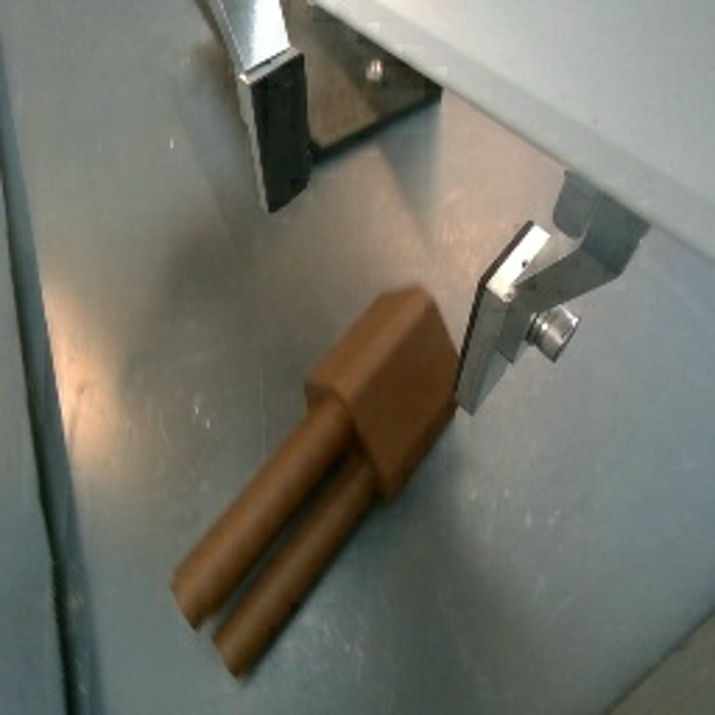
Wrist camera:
What's the camera depth reading for point 241,196?
Answer:
In camera coordinates, point 241,196 has a depth of 0.219m.
Is point 694,356 more remote from the camera than point 275,51? (yes/no)
Answer:
Yes.
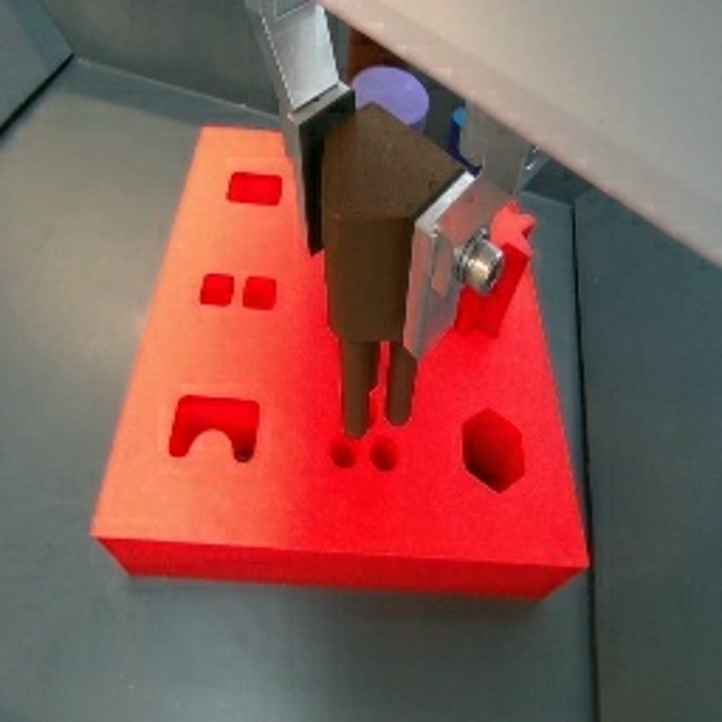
What's the camera depth reading for point 466,410?
Answer:
In camera coordinates, point 466,410 has a depth of 0.237m.
Is point 145,314 more remote from the camera than point 520,616? (yes/no)
Answer:
Yes.
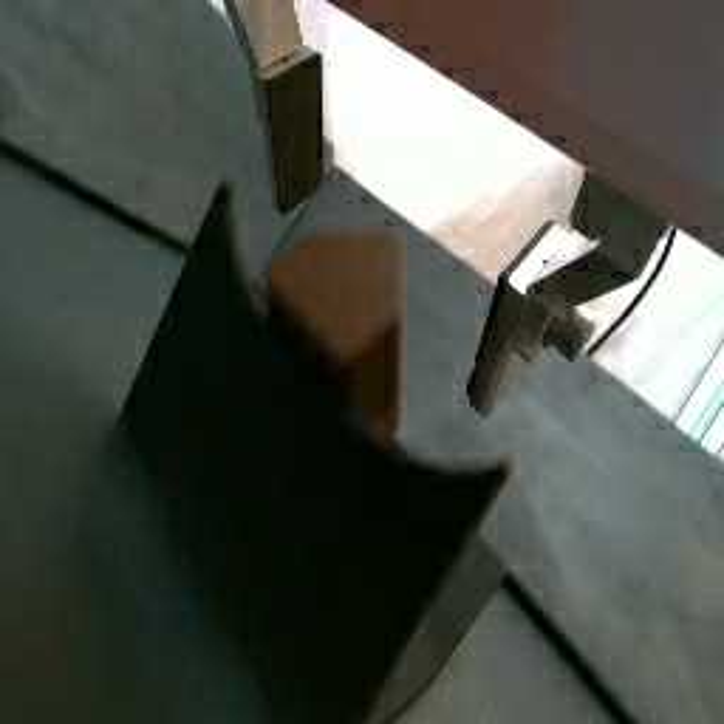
What's the camera depth reading for point 202,284?
Answer:
In camera coordinates, point 202,284 has a depth of 0.152m.
Is point 431,309 more remote from the camera than point 456,236? (yes/no)
Answer:
No.
